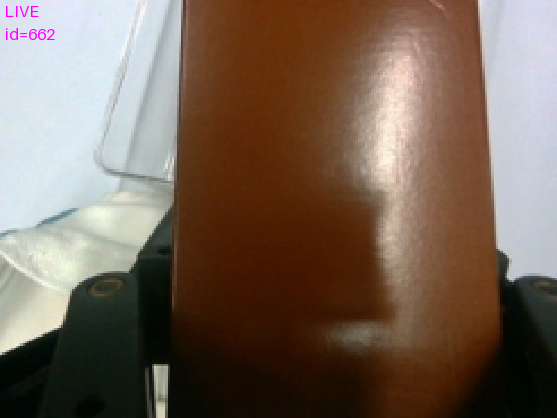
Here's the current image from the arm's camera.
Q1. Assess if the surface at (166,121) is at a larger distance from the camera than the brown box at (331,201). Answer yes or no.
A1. Yes

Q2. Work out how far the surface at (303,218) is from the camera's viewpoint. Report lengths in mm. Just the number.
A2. 71

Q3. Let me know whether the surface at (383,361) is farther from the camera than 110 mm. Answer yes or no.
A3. No

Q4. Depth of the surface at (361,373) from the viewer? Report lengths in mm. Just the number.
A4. 68

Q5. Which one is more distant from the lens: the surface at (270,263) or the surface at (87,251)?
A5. surface at (87,251)

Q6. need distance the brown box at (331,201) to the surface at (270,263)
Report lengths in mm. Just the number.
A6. 16

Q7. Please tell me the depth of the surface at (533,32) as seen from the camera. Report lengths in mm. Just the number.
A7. 235

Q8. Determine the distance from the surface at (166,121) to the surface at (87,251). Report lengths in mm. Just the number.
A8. 136

